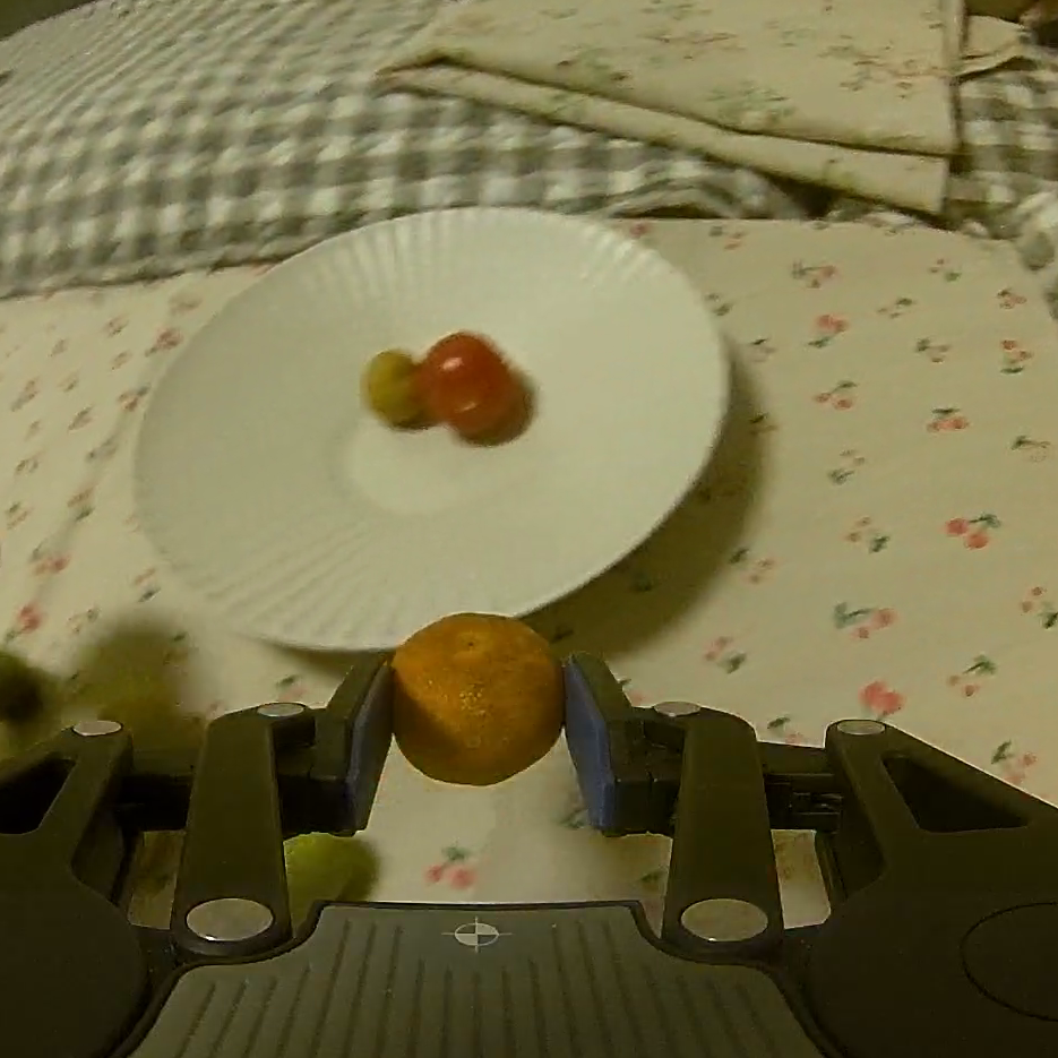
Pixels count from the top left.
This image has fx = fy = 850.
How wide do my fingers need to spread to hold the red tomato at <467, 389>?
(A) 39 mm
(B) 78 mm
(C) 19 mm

A

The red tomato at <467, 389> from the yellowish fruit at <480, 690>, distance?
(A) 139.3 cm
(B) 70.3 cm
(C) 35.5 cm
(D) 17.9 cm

D

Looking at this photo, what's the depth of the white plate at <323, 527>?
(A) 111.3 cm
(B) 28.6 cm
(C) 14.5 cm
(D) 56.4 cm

B

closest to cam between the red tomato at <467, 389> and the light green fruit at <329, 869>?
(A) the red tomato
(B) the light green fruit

B

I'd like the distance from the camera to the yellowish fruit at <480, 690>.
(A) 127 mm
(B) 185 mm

A

